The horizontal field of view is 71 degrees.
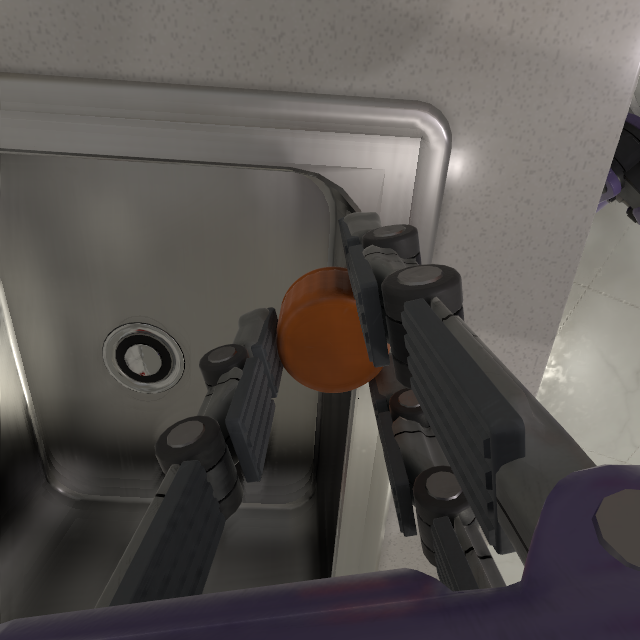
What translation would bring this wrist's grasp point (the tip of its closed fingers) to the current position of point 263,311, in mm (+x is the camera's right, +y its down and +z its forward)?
(-19, -13, 9)

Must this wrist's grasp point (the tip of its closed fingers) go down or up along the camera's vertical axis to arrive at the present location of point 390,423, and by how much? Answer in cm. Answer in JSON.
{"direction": "down", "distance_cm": 2.1}

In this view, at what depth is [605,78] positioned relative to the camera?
0.23 m

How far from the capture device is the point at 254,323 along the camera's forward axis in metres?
0.15

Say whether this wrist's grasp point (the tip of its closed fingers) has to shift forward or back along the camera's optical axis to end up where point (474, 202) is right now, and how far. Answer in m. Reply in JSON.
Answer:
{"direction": "forward", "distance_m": 0.108}

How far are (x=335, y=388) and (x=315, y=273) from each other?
1.61 inches

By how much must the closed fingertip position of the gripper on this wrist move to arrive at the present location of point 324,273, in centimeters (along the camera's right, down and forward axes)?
(0.2, -2.6, 0.7)

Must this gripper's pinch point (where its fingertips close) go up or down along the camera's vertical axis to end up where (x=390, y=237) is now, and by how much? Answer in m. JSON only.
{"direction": "up", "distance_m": 0.030}

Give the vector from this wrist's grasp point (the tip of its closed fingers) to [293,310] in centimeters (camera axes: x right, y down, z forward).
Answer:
(-0.8, -1.3, -0.6)

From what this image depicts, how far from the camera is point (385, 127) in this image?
23.5cm

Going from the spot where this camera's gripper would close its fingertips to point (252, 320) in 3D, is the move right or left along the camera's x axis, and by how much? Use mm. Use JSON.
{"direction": "left", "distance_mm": 23}

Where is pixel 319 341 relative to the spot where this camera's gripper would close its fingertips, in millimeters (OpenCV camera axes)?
(0, -3, -1)

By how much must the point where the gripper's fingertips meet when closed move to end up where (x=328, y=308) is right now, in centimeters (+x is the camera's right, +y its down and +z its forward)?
(0.3, -1.3, -0.6)

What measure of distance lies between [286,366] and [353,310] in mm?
30

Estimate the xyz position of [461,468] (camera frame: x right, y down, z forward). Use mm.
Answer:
(20, 21, 61)

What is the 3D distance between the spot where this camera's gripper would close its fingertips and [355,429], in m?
0.19

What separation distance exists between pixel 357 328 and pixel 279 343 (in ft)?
0.09

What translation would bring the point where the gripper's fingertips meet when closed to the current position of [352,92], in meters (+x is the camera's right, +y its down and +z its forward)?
(0.017, -0.128, 0.084)

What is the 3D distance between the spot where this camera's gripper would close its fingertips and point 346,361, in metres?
0.01

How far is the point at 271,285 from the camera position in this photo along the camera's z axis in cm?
45.8
